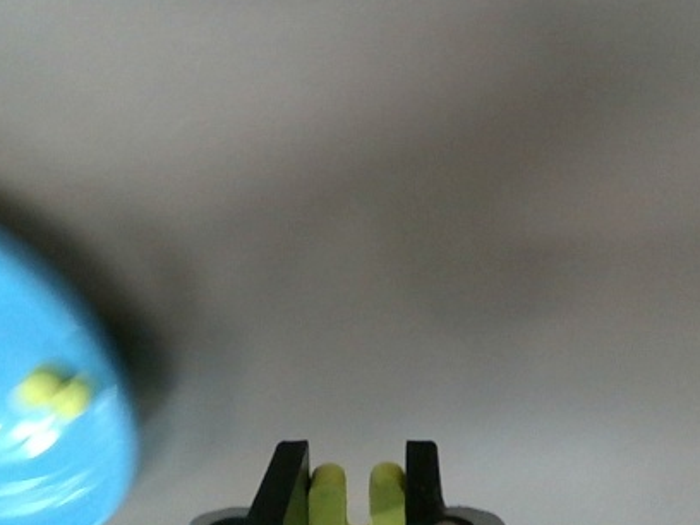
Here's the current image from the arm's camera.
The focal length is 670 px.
Question: In this photo, does pixel (81,397) lie less than 500 millimetres from the point the shot was taken from?
Answer: yep

Question: Given pixel (467,60) and pixel (160,450), return the one farther from the camera.
Answer: pixel (160,450)

Question: For this image, determine the depth of pixel (613,522). Use millimetres. Say it as you would aloud.
Answer: two hundred eighty-eight millimetres

